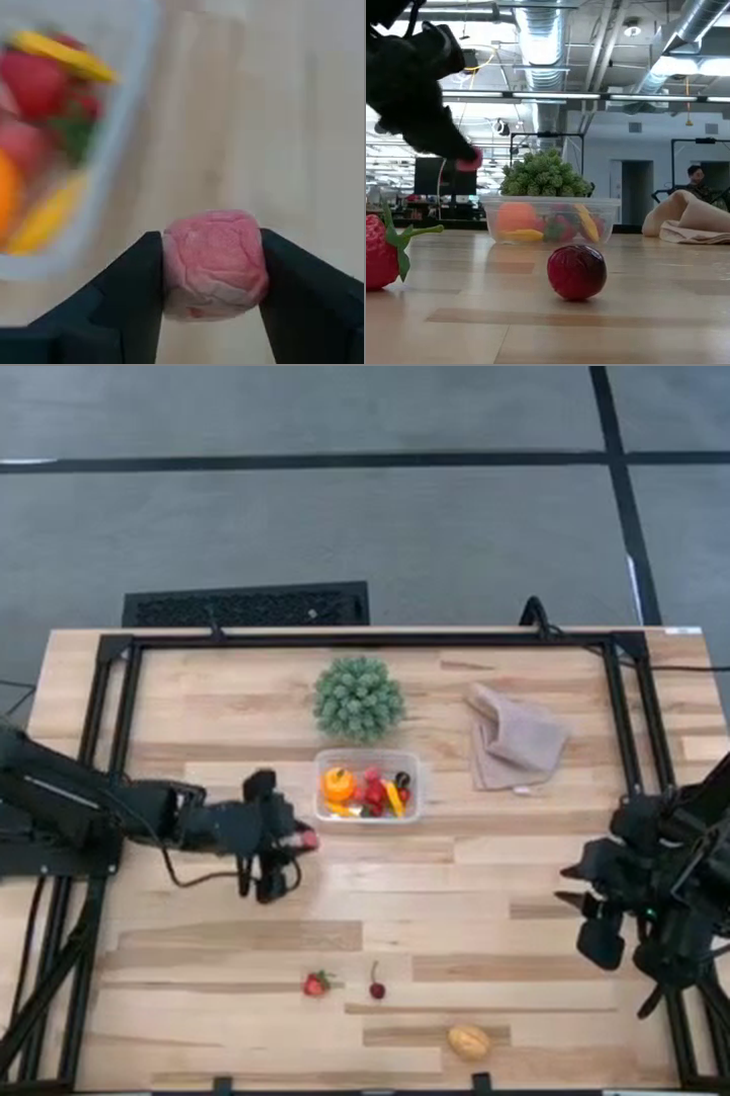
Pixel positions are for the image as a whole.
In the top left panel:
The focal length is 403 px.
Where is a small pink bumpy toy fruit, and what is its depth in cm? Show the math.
Location: (215, 264)
Opposite edges: (212, 210), (218, 319)
Size in the image = sqrt((218 - 212)^2 + (319 - 210)^2) = 109 px
Actual size ≈ 2.5 cm
Distance from the camera = focal length * actual size / size in the image = 403 * 2.5 / 109 = 9.2 cm
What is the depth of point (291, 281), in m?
0.079
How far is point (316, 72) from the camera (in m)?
0.266
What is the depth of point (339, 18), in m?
0.296
